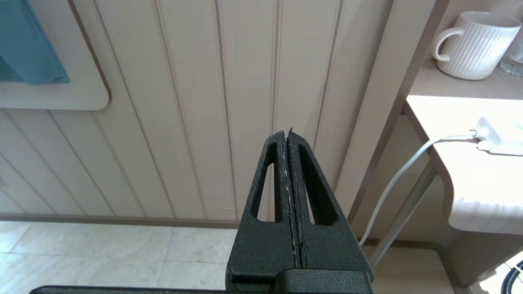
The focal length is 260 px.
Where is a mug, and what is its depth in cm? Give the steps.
Pixel: (474, 43)
Opposite edges: (452, 27), (500, 59)
Size in the image = sqrt((500 - 452)^2 + (59 - 27)^2) = 58 px
Real size ≈ 9.8 cm
Depth = focal length * real size / size in the image = 260 * 9.8 / 58 = 43.9 cm
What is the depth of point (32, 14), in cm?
48.8
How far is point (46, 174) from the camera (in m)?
0.797
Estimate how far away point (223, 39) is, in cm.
53.5
